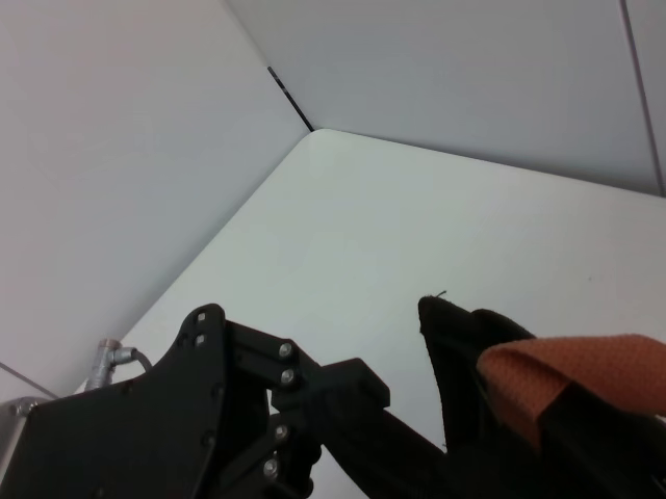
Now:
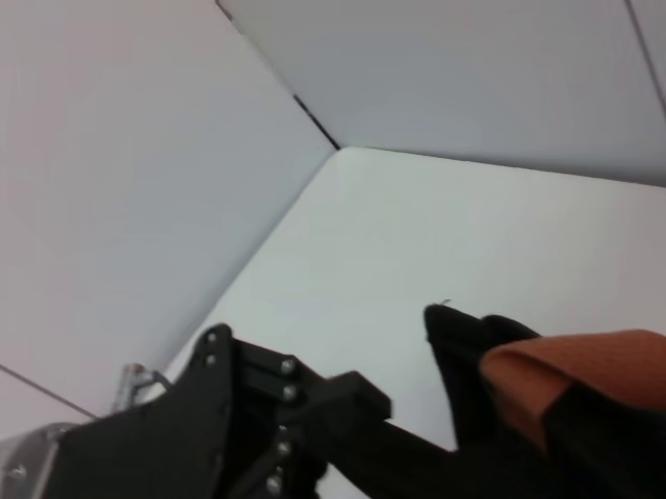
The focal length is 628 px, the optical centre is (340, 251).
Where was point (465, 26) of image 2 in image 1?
[460, 15]
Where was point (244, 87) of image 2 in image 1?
[220, 58]
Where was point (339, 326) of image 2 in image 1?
[308, 311]
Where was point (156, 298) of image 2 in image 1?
[115, 271]
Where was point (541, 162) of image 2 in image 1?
[520, 159]
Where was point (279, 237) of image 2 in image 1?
[247, 216]
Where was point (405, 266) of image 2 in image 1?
[378, 254]
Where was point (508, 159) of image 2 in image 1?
[486, 154]
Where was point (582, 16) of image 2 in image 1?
[581, 15]
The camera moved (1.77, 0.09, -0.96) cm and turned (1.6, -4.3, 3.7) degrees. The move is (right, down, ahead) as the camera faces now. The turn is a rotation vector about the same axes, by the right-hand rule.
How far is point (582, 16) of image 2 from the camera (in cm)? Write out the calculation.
In image 1: (581, 15)
Lens distortion: small
With the camera's turn undone = (581, 15) rotated by (-1.6, 4.3, -3.7) degrees = (618, 11)
Parallax in x = 618 - 582 = 36 px
Pixels from centre = 618 - 340 = 278 px
Depth = (focal length * move right - pixels from centre * move ahead) / parallax = (628 * 1.77 - 278 * (-0.96)) / 36 = (1111.56 - (-266.88)) / 36 = 1378.44 / 36 = 38.3 cm
